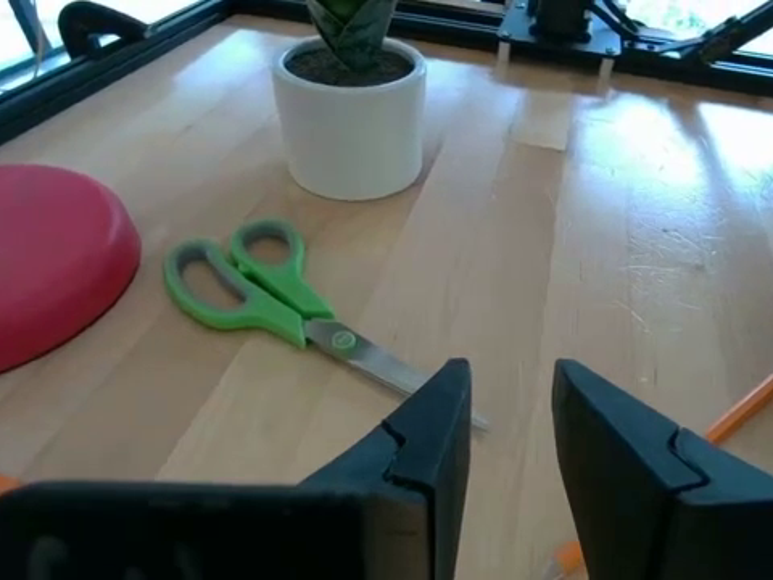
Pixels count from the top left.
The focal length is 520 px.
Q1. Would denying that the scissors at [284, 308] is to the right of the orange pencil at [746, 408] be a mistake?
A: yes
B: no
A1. B: no

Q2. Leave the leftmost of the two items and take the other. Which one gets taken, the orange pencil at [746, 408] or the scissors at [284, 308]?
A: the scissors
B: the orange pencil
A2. B: the orange pencil

